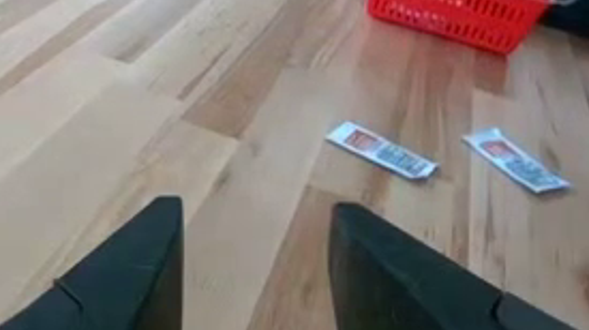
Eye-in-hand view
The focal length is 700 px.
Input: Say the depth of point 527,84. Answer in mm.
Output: I'd estimate 573 mm.
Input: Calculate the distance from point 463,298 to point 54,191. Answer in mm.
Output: Around 283 mm, point to point.
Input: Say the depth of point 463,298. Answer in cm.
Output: Around 8 cm.
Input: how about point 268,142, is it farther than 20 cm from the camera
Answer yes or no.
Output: yes
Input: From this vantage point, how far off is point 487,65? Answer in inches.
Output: Roughly 23 in from the viewpoint.
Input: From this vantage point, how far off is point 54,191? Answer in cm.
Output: Point 54,191 sits about 33 cm away.
